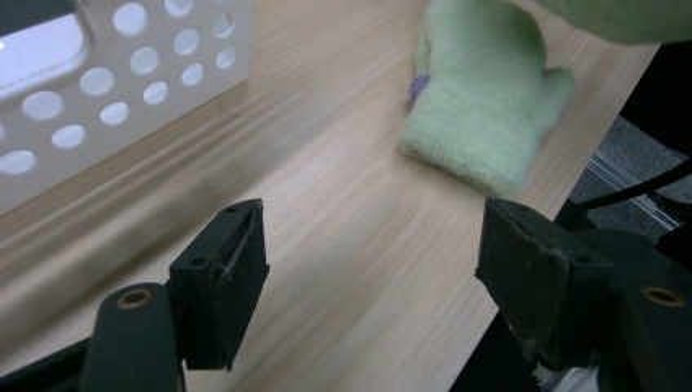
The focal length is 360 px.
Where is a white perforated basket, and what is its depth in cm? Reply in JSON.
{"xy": [159, 56], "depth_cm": 11.3}
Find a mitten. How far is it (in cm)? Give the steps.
Position in the image: (488, 93)
Edge pixels: (417, 57), (552, 126)
Size in the image = sqrt((552 - 417)^2 + (126 - 57)^2) = 152 px
Real size ≈ 7.7 cm
Distance = focal length * real size / size in the image = 360 * 7.7 / 152 = 18.2 cm
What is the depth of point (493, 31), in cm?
18.2
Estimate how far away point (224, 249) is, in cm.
7.3
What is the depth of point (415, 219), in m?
0.150
